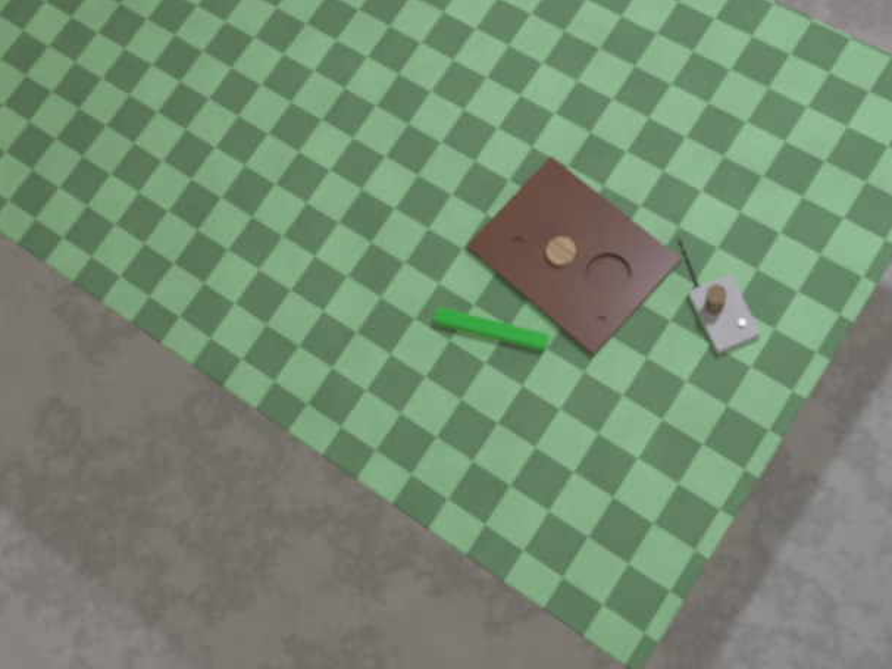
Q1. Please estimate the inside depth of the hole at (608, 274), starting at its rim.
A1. 0.9 cm

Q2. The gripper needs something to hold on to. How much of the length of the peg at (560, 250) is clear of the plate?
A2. 0.9 cm

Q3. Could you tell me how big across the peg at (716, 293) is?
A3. 1.9 cm

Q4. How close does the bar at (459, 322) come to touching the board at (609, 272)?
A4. 1.6 cm

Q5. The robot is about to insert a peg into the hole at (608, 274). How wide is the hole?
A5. 4.7 cm

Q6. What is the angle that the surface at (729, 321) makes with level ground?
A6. 0 degrees

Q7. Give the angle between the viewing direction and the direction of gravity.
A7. 19 degrees

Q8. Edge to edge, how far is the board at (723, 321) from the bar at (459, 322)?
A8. 14.8 cm

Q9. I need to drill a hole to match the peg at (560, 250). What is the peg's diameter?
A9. 3.0 cm

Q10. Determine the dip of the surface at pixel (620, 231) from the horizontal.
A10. 0 degrees

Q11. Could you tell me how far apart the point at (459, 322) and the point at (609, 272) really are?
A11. 16.4 cm

